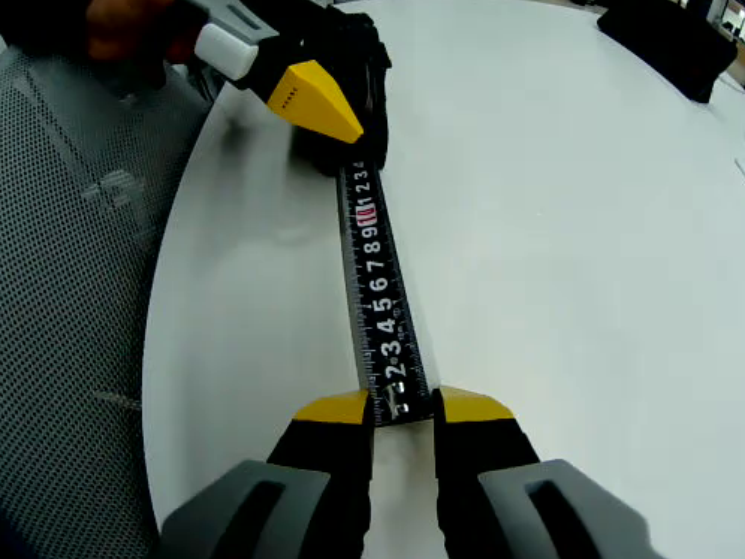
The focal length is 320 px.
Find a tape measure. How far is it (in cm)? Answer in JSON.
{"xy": [383, 331], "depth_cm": 12.7}
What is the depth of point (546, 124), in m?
0.21
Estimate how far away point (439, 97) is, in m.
0.23
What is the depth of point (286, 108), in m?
0.14
